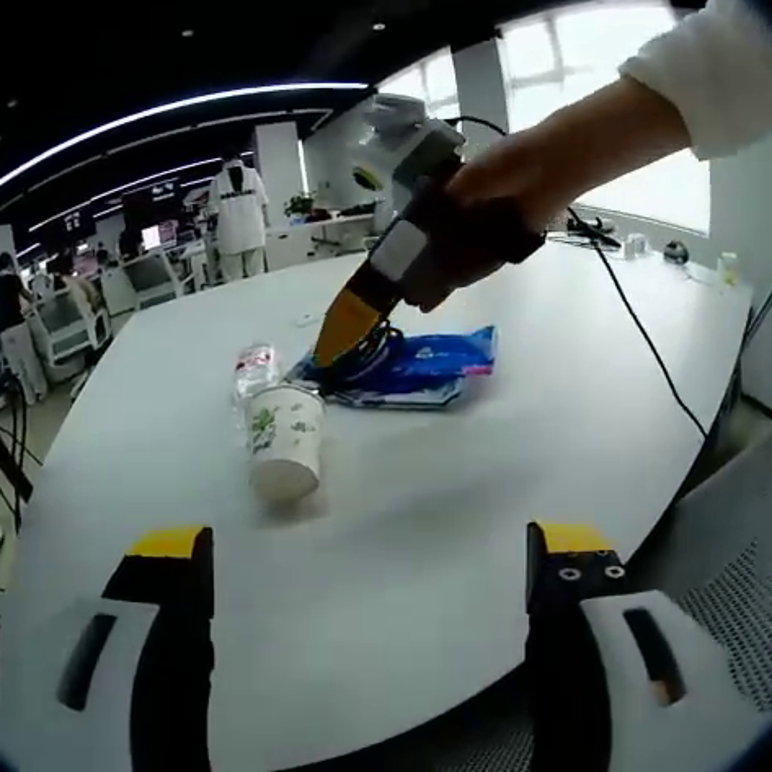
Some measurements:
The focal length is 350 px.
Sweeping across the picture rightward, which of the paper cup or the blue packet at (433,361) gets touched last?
the blue packet

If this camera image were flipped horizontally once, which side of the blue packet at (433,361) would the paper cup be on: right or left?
right

